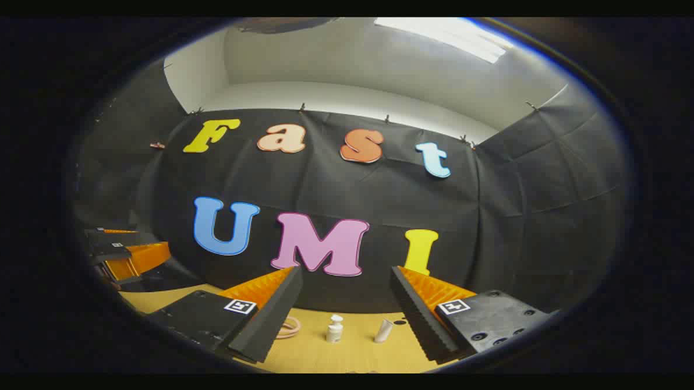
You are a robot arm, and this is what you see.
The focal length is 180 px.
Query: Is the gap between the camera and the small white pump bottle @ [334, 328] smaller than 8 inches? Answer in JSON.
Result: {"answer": false}
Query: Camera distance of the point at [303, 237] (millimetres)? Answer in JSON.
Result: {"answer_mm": 668}
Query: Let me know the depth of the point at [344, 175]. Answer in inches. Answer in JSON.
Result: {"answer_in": 30.8}
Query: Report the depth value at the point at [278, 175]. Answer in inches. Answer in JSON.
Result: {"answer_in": 29.4}
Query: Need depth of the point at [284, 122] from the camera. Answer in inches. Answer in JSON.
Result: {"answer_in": 33.5}
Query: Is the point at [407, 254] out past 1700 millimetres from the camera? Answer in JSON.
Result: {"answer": false}
